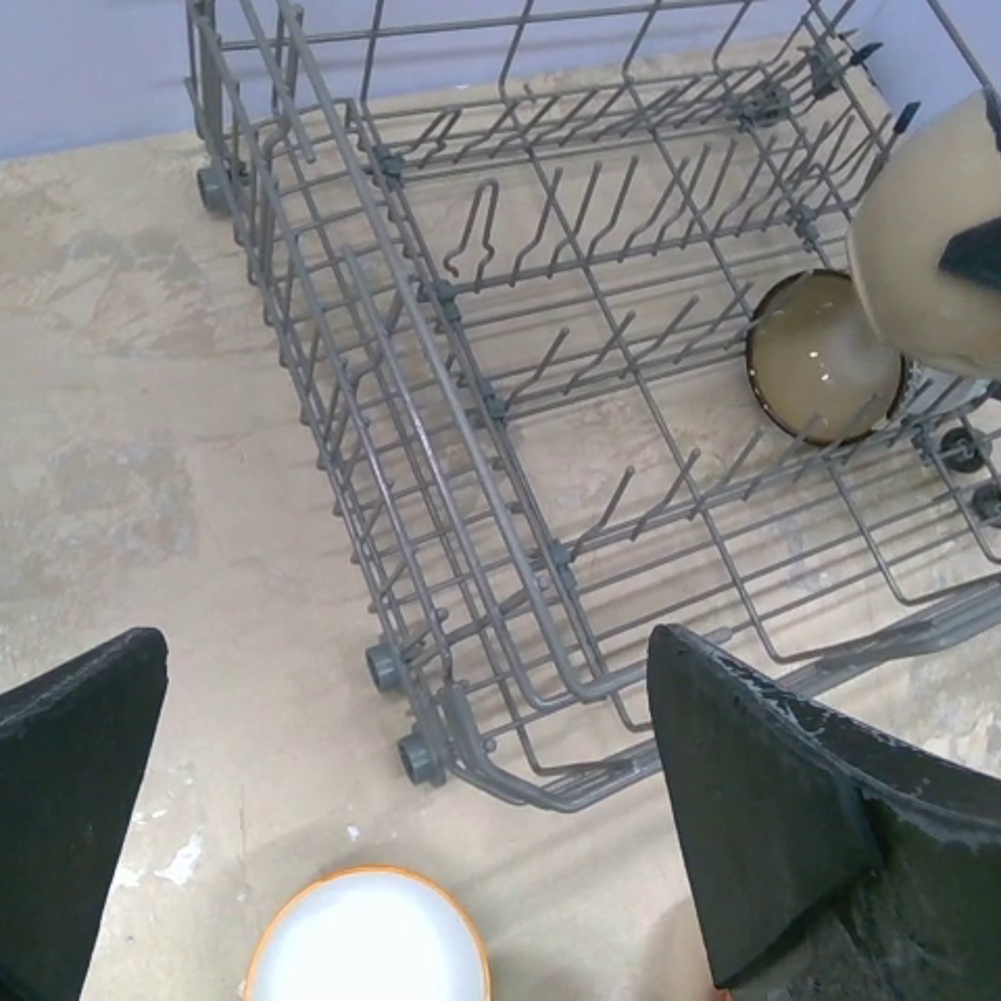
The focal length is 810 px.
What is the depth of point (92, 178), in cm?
53.5
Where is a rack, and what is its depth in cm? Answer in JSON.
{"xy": [405, 649], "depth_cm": 44.5}
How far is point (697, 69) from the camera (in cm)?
66.3
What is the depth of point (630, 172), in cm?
58.9
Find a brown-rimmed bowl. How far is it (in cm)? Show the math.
Location: (824, 359)
Opposite edges: (770, 291), (867, 435)
Size in the image = √((867 - 770)² + (435 - 291)²) = 174 px
Real size ≈ 11.0 cm
Depth = focal length · real size / size in the image = 810 · 11.0 / 174 = 51.2 cm
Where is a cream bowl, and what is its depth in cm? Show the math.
Location: (368, 949)
Opposite edges: (263, 933), (478, 933)
Size in the image = 478 - 263 = 215 px
Real size ≈ 10.1 cm
Depth = focal length · real size / size in the image = 810 · 10.1 / 215 = 38.1 cm
